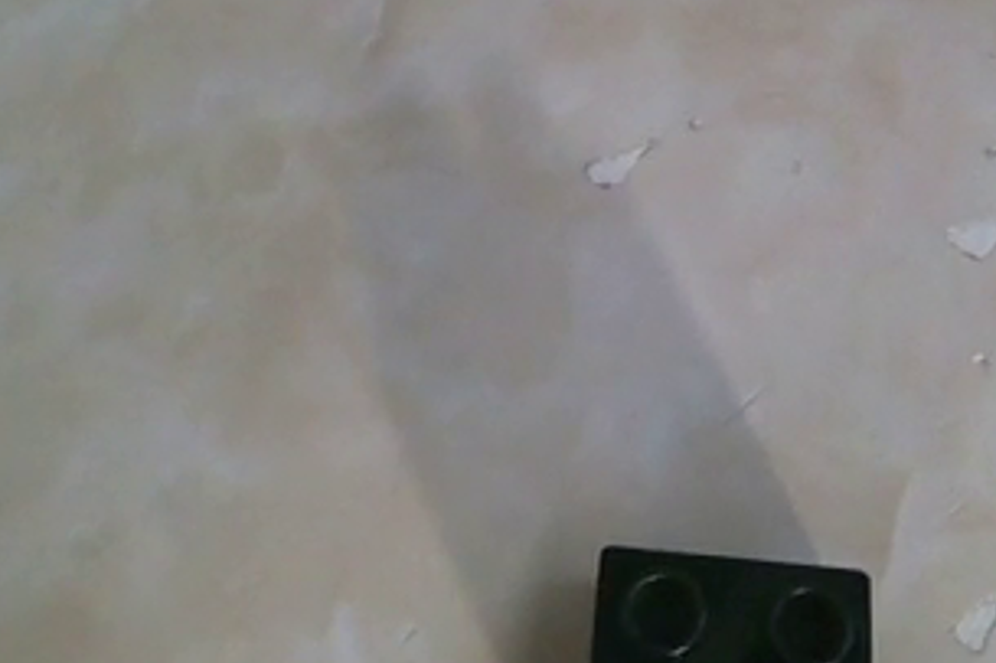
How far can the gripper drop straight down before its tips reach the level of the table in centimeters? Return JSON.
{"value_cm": 7.4}

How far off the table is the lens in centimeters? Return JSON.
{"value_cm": 17.2}

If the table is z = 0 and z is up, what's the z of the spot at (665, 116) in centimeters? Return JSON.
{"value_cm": 0.0}

